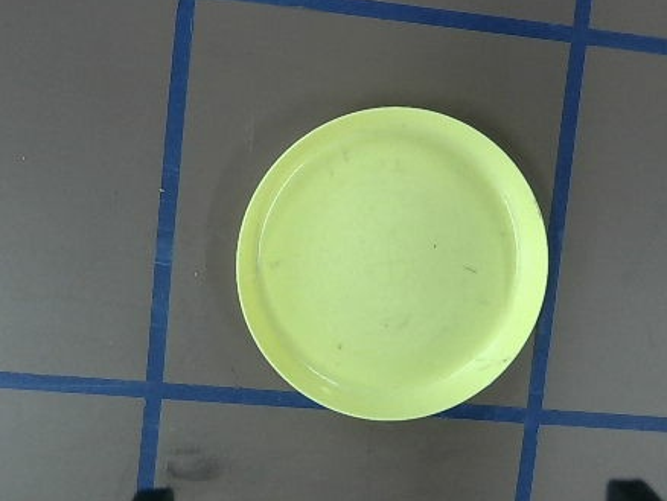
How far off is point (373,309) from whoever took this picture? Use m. 0.430 m, roughly.
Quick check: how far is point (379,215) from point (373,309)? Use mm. 58 mm or so.
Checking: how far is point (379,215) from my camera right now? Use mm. About 423 mm.
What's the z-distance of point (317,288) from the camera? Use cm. Point (317,288) sits about 42.5 cm away.
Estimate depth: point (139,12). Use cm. The camera is 39.9 cm from point (139,12).
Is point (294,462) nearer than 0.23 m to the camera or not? No.
